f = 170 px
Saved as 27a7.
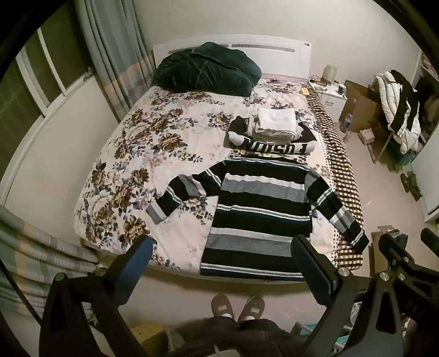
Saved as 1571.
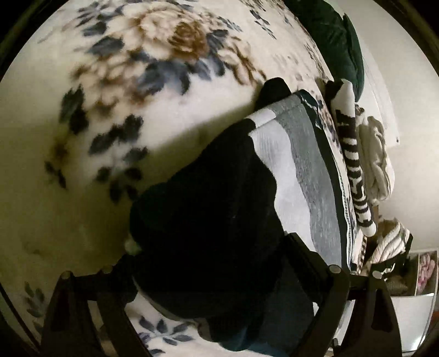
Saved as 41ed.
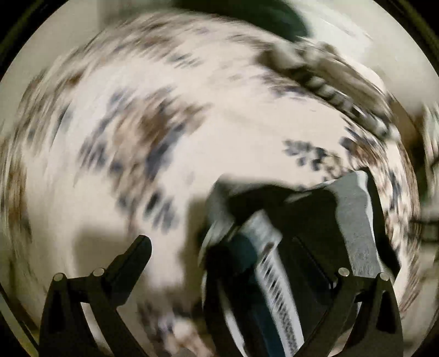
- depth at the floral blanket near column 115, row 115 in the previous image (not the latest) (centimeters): 7.5
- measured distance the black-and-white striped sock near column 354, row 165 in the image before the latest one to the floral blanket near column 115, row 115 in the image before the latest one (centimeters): 46.9
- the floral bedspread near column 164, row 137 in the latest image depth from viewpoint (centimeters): 20.7
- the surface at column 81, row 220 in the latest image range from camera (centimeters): 15.3
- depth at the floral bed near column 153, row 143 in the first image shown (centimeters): 104.4
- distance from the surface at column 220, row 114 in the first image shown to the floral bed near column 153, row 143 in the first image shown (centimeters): 49.1
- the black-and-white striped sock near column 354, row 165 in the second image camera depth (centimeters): 32.7
